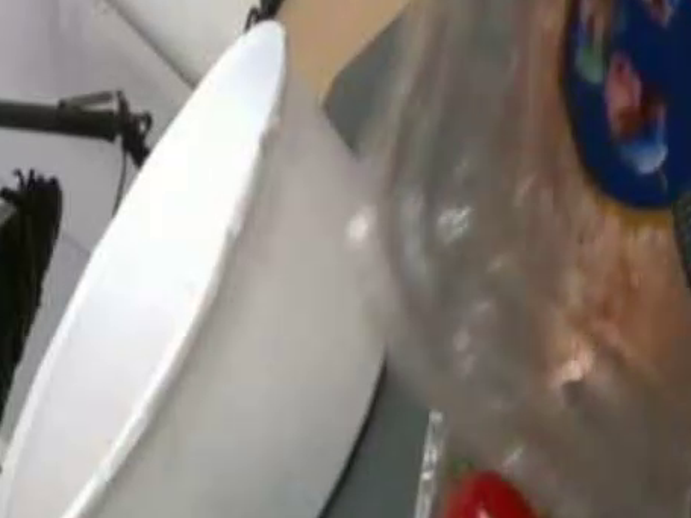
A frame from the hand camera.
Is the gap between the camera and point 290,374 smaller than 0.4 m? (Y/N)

Y

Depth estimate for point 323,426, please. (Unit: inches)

About 11.3 in.

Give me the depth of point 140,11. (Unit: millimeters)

I'd say 931 mm.

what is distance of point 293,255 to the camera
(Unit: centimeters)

That's 27.5 cm.

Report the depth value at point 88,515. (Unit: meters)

The camera is 0.250 m from point 88,515.

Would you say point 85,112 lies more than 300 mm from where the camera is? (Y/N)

Y

